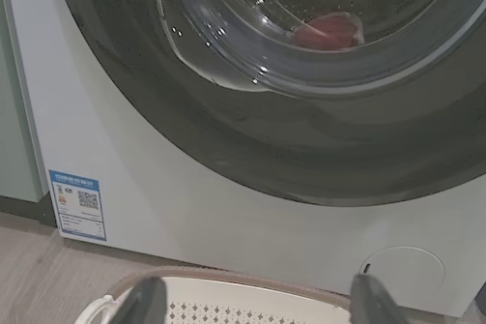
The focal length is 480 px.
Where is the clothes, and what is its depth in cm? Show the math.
Location: (328, 30)
Edge pixels: (292, 36), (363, 28)
Apparent span = sqrt((363 - 292)^2 + (36 - 28)^2) = 71 px
Actual span ≈ 7.1 cm
Distance from the camera = focal length * actual span / apparent span = 480 * 7.1 / 71 = 48.0 cm
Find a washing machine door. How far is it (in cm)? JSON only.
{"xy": [333, 161], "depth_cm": 50.6}
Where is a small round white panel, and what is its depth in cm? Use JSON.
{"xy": [404, 267], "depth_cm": 65.2}
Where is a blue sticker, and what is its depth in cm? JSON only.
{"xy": [77, 203], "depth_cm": 66.7}
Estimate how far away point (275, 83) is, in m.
0.486
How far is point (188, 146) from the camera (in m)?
0.520
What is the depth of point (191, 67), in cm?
47.8
